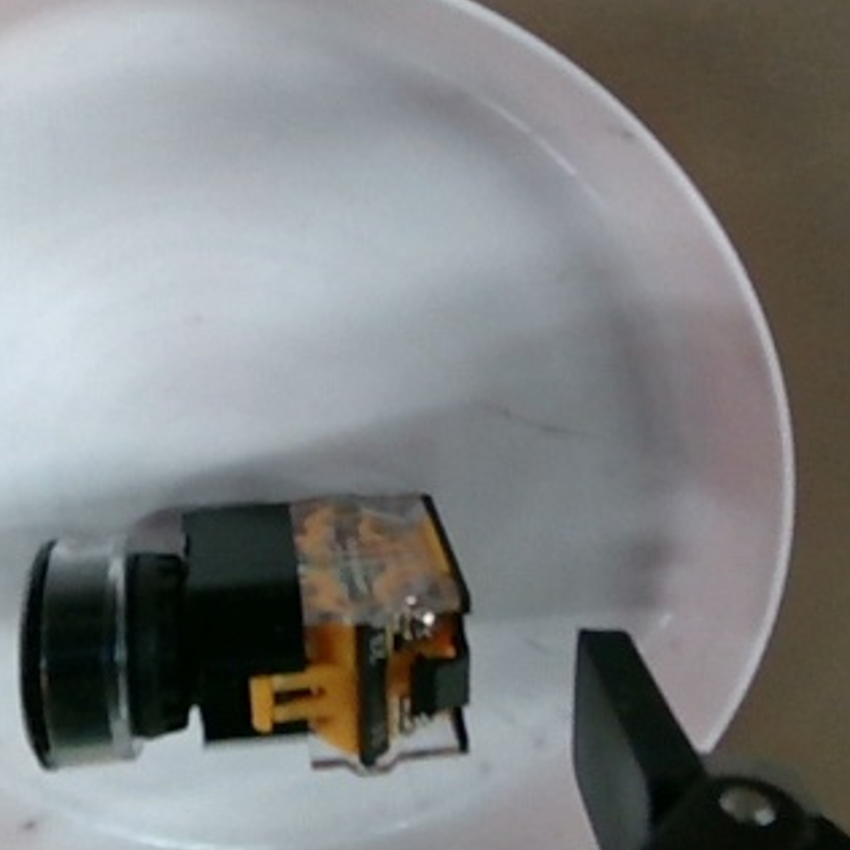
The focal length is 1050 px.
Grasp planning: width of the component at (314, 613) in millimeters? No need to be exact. The component at (314, 613) has a width of 37 millimeters.
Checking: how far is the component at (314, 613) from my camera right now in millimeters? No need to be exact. The camera is separated from the component at (314, 613) by 154 millimeters.
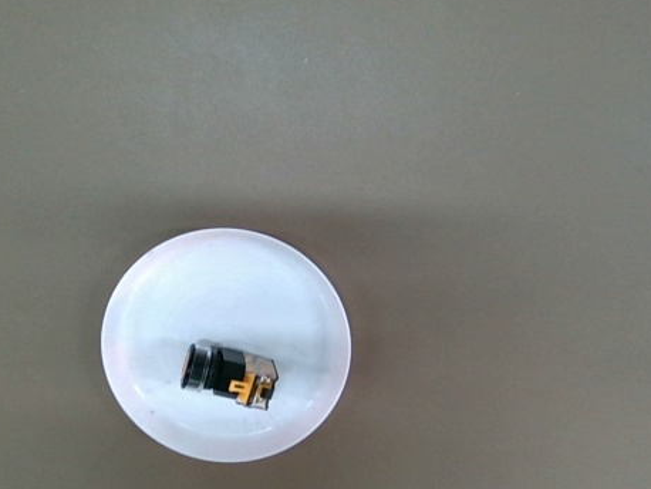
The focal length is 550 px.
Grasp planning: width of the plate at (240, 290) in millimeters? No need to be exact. The plate at (240, 290) has a width of 185 millimeters.
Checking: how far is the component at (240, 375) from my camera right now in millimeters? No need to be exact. The camera is separated from the component at (240, 375) by 396 millimeters.
